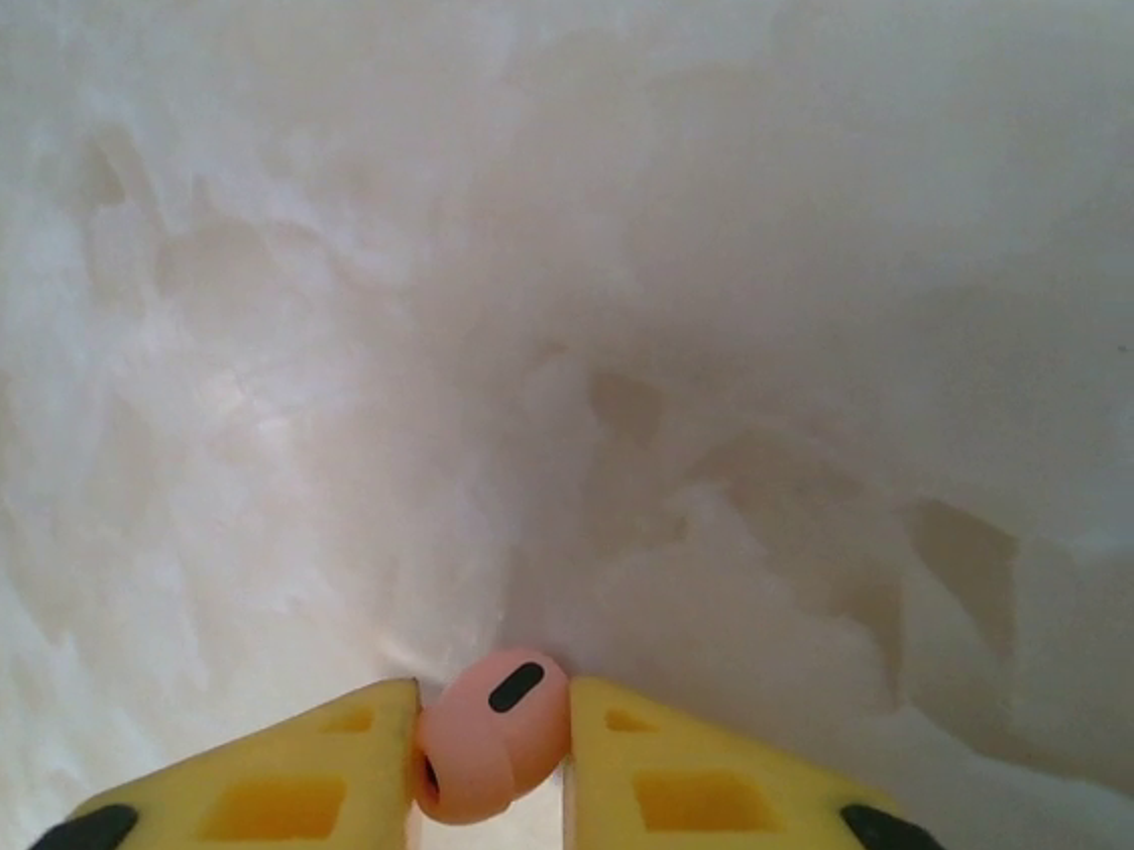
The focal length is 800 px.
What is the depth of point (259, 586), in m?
0.12
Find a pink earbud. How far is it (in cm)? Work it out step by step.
Position in the image: (491, 721)
Edges: (450, 685), (529, 790)
Size in the image = √((529 − 450)² + (790 − 685)²) = 131 px
Physical size ≈ 1.4 cm
Depth = focal length × physical size ÷ size in the image = 800 × 1.4 ÷ 131 = 8.5 cm
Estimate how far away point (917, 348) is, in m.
0.08
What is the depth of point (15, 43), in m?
0.14
